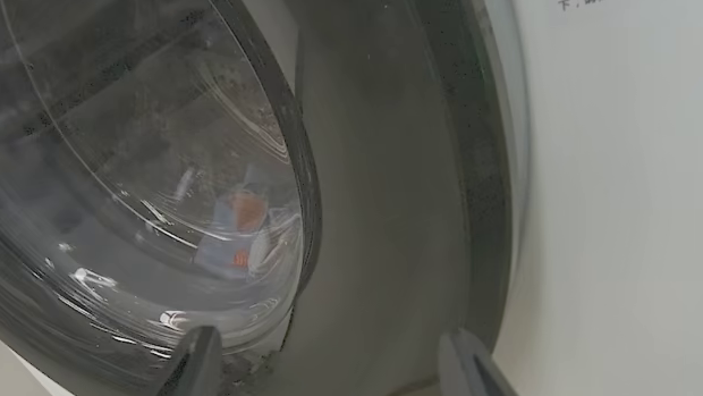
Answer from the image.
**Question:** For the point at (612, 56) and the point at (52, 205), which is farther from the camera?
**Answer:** point at (52, 205)

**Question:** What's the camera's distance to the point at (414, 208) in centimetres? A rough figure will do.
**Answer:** 16

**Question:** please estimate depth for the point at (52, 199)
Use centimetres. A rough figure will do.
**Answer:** 38

